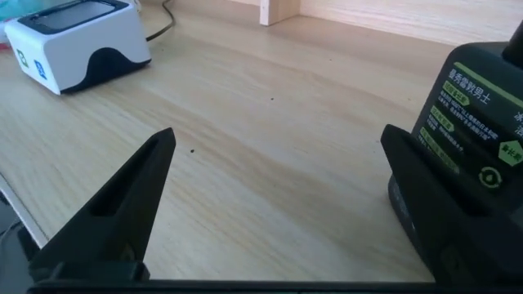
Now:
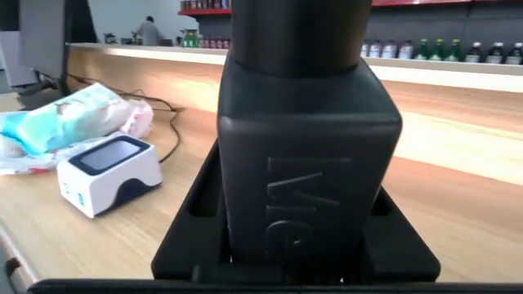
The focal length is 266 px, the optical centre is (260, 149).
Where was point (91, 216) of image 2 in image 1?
[57, 92]
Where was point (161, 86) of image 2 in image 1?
out of view
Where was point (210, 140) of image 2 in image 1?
[209, 22]
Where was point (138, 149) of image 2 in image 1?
[112, 8]
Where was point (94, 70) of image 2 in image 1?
out of view
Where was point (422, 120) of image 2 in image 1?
out of view
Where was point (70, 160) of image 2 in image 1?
[19, 20]
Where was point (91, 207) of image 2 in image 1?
[55, 80]
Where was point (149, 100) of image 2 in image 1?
out of view
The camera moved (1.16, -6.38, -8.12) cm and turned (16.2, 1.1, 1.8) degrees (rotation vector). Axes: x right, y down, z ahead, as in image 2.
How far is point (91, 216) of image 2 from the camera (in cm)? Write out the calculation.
In image 1: (57, 92)
Lens distortion: small
Without the rotation = (57, 92) rotated by (-16.2, -1.1, -1.8) degrees = (52, 174)
Disparity in y = 174 - 216 = -42 px
Pixels from centre = 174 - 149 = 25 px
Depth = (focal length * move down - pixels from centre * move ahead) / disparity = (266 * (-6.38) - 25 * (-8.12)) / (-42) = (-1697.08 - (-203)) / (-42) = -1494.08 / (-42) = 35.6 cm
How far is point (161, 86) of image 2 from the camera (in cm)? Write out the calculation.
In image 1: out of view, so can't triangulate
Depth ~ 91.3 cm
